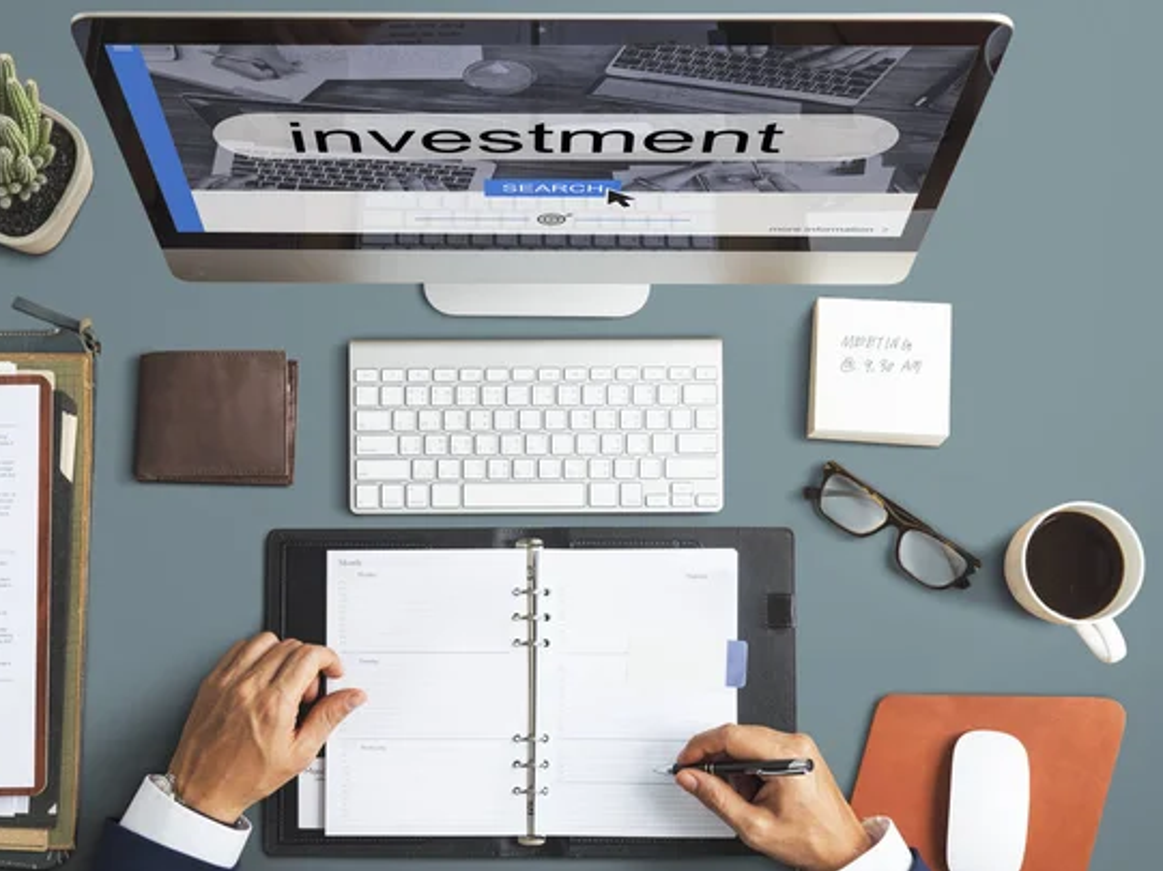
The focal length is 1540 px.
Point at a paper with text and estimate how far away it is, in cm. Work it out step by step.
Location: (426, 693)
Endpoints: (426, 835), (428, 551)
Span in the image = sqrt((428 - 426)^2 + (835 - 551)^2) = 284 px
Physical span: about 21.1 cm
Depth = focal length * physical span / span in the image = 1540 * 21.1 / 284 = 114.4 cm
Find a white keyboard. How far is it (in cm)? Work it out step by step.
Location: (538, 426)
Endpoints: (353, 426), (723, 426)
Span in the image = 723 - 353 = 370 px
Physical span: about 27.7 cm
Depth = focal length * physical span / span in the image = 1540 * 27.7 / 370 = 115.3 cm
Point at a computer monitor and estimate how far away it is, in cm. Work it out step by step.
Location: (538, 149)
Endpoints: (125, 149), (964, 143)
Span in the image = sqrt((964 - 125)^2 + (149 - 143)^2) = 839 px
Physical span: about 54.1 cm
Depth = focal length * physical span / span in the image = 1540 * 54.1 / 839 = 99.3 cm
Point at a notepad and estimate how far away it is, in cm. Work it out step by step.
Location: (527, 691)
Endpoints: (338, 730), (725, 665)
Span in the image = sqrt((725 - 338)^2 + (730 - 665)^2) = 392 px
Physical span: about 29.2 cm
Depth = focal length * physical span / span in the image = 1540 * 29.2 / 392 = 114.7 cm
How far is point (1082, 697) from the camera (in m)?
1.158
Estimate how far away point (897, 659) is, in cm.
116.6
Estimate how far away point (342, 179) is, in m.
1.038
